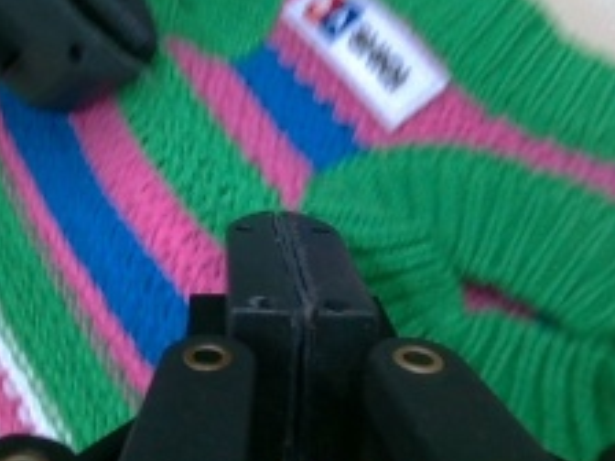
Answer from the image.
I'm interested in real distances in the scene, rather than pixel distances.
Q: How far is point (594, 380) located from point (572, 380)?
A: 0.3 cm
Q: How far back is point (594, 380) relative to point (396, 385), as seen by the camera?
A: 2.5 cm
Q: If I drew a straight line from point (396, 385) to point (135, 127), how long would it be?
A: 8.4 cm
